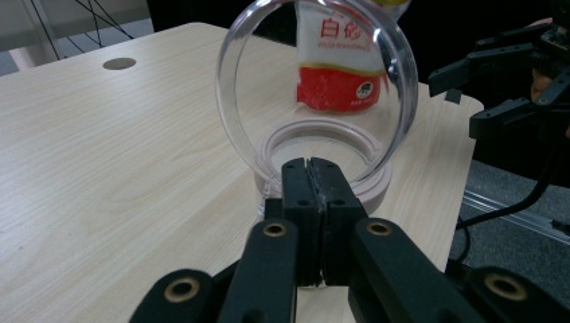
Tell me if the spot at (10, 156) is beyond 670 mm from the camera. (yes/no)
No
I need to know which of the spot at (67, 197) and the spot at (188, 73) is farther from the camera.
The spot at (188, 73)
Range to the spot at (66, 135)?
Approx. 321 mm
In this image, is the spot at (123, 113) over 600 mm away from the camera? (yes/no)
No
What distance separates the spot at (436, 80) from the camera?
Approx. 286 mm
